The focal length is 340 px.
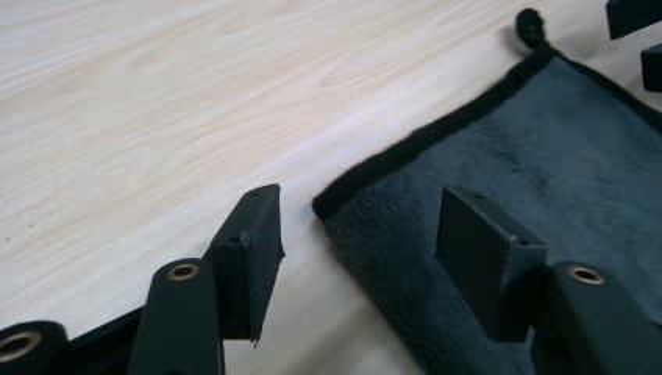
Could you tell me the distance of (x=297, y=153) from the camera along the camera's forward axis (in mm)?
154

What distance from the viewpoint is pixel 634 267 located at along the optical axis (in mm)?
121

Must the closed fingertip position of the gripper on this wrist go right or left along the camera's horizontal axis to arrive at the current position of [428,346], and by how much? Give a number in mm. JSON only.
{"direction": "right", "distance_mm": 18}

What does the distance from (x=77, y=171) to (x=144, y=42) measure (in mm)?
87

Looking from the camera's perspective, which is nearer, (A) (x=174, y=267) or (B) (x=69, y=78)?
(A) (x=174, y=267)

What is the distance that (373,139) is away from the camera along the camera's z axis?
0.531ft

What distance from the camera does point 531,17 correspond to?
20.9cm

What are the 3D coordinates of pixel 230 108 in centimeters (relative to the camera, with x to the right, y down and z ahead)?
(-4.9, -3.9, 16.5)

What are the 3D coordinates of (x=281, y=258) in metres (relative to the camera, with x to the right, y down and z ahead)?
(-0.018, 0.026, 0.123)

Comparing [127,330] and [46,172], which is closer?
[127,330]

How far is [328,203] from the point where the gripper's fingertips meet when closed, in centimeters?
1.4

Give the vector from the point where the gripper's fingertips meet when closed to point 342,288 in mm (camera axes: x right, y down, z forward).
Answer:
(-5, 29, 9)

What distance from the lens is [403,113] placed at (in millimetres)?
173

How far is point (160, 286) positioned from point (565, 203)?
14.9 centimetres

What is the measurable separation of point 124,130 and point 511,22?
0.245 meters

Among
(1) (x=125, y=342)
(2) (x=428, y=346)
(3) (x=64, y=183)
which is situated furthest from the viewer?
(3) (x=64, y=183)

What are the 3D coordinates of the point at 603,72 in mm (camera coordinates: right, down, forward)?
(167, -71, 207)

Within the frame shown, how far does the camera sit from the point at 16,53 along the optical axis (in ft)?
0.575

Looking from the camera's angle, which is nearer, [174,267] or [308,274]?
[174,267]

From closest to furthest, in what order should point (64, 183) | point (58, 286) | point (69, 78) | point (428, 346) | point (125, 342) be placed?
point (125, 342) < point (428, 346) < point (58, 286) < point (64, 183) < point (69, 78)

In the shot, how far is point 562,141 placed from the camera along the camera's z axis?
164mm

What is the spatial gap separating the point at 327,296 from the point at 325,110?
0.301 feet

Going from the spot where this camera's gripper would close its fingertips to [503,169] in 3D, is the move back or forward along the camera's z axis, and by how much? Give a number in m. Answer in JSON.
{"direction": "forward", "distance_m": 0.030}

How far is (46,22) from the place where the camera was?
0.624 feet

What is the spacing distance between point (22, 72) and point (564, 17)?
1.092 ft

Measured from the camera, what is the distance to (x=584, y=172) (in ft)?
0.508

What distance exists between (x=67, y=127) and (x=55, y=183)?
0.031 meters
